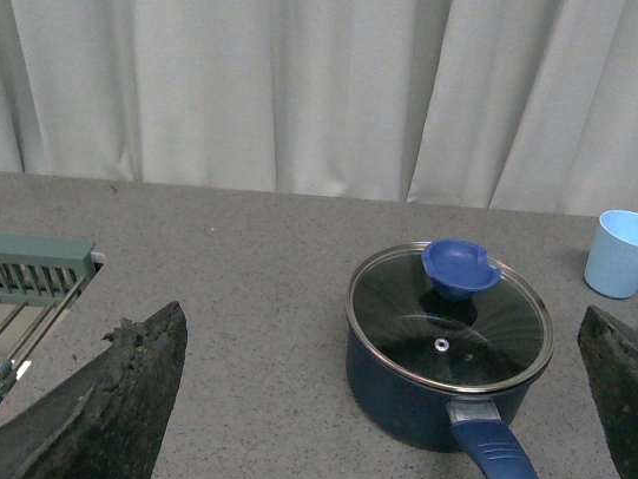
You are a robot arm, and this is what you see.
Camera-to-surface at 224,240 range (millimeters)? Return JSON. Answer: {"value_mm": 607}
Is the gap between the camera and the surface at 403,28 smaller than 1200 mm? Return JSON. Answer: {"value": true}
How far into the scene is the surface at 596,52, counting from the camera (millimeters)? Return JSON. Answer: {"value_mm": 553}
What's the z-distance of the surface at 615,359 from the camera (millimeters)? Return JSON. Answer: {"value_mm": 85}
